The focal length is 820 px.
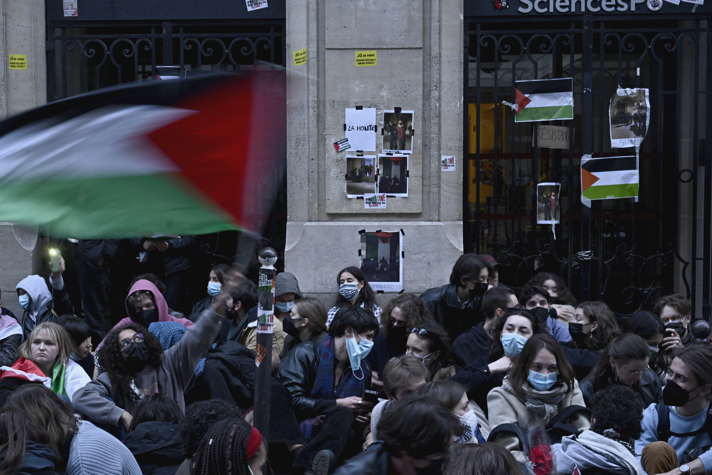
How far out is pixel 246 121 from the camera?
3.24 m

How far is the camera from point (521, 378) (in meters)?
4.68

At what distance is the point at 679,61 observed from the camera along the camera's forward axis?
9.28 metres

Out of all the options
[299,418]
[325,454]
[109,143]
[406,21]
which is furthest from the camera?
[406,21]

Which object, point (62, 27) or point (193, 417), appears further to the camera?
point (62, 27)

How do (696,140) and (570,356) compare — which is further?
(696,140)

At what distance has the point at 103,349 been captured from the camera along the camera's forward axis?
5.13 m

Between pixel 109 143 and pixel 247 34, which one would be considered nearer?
pixel 109 143

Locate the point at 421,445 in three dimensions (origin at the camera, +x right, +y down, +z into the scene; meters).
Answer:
(0.24, 0.74, 2.92)

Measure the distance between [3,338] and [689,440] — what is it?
5.12m

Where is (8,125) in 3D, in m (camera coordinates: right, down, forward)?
(-1.27, -0.41, 2.95)

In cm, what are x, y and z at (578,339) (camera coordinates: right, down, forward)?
(175, 80, 645)

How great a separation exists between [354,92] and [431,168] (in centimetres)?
113

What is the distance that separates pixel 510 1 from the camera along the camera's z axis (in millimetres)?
8914

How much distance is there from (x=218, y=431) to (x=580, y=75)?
790cm

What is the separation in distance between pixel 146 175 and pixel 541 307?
159 inches

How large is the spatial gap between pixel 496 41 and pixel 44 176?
689 cm

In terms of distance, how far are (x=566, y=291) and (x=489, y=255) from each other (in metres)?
0.81

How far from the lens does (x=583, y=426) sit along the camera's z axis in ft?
14.4

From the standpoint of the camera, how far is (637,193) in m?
8.92

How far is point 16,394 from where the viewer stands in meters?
3.62

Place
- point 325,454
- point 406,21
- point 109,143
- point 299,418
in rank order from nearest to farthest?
point 109,143 → point 325,454 → point 299,418 → point 406,21

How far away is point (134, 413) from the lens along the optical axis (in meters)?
4.42
